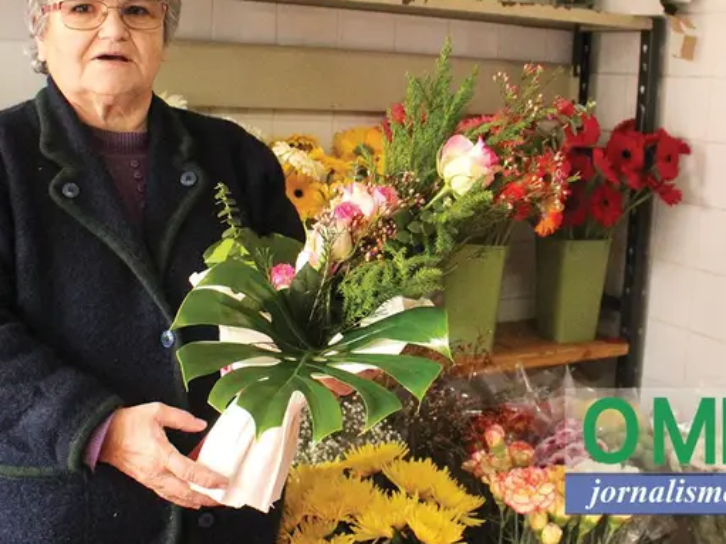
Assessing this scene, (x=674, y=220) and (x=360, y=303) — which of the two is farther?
(x=674, y=220)

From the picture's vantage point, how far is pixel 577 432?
1811mm

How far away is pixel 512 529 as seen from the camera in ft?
5.85

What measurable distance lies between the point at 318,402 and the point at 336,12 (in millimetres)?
1518

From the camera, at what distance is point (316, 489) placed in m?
1.74

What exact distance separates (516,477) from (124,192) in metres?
0.71

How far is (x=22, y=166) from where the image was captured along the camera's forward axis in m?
1.43

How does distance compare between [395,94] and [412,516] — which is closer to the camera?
[412,516]

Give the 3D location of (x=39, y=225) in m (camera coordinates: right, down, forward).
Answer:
(-0.41, -0.06, 1.43)

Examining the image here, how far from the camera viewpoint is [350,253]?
115cm

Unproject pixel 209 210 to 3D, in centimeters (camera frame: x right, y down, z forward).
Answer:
(-21, -8, 153)

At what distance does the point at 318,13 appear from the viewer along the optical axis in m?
2.44

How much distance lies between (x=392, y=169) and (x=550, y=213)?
89 centimetres

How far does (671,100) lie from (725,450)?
3.75 ft

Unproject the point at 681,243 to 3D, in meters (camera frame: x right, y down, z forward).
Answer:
(0.73, -0.07, 2.56)

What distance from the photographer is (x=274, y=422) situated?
1105mm

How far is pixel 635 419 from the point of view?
1.80 m

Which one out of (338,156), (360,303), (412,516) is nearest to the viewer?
(360,303)

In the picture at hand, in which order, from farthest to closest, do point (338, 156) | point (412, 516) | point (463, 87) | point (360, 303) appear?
point (338, 156)
point (412, 516)
point (463, 87)
point (360, 303)

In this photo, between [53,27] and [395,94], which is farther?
[395,94]

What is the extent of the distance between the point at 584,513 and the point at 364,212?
2.31 ft

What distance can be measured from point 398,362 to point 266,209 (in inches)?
22.0

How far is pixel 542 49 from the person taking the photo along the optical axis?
8.89 feet
